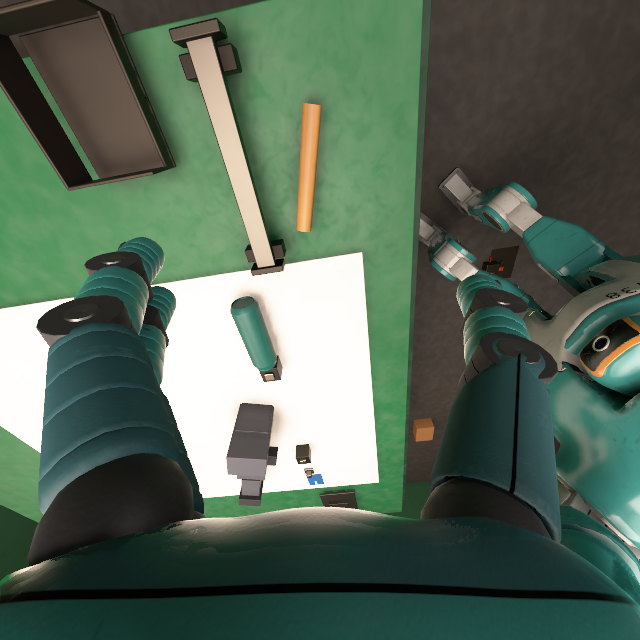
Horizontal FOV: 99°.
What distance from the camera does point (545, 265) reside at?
2.317ft

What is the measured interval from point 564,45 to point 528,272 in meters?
0.865

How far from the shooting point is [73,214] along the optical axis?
1.613 feet

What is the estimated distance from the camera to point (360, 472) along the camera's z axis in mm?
1065

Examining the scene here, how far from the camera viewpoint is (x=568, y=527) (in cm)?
33.7

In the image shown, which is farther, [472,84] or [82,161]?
[472,84]

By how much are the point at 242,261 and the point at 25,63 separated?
1.254 ft

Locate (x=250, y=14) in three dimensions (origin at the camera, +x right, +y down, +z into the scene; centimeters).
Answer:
(-8.9, -39.1, 35.1)

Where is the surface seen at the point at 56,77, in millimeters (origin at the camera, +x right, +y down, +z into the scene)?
(-357, -329, 372)

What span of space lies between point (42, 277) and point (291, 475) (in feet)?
3.198

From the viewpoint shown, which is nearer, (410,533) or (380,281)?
(410,533)

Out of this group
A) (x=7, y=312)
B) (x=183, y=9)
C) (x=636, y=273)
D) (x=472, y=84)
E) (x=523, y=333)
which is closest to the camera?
(x=523, y=333)

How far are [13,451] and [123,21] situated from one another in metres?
1.465

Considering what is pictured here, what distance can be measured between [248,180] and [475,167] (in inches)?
43.16

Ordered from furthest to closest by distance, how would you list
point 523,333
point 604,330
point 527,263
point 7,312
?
point 527,263, point 7,312, point 604,330, point 523,333

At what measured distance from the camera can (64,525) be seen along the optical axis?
0.109 feet

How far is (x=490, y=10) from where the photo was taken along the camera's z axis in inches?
33.78

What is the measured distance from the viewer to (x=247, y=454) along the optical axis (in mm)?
688

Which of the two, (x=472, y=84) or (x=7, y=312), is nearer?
(x=7, y=312)

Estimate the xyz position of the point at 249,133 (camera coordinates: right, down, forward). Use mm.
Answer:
(-109, -289, 425)

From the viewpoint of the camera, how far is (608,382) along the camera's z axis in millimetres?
384

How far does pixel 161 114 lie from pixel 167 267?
0.258 m

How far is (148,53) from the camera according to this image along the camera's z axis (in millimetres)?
371
